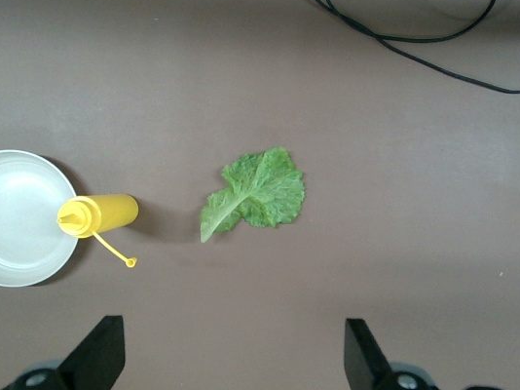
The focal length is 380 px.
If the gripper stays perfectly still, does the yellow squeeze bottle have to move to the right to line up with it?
yes

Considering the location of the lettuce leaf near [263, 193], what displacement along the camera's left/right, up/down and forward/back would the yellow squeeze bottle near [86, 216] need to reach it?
right by 194 millimeters, up by 24 millimeters, forward by 132 millimeters

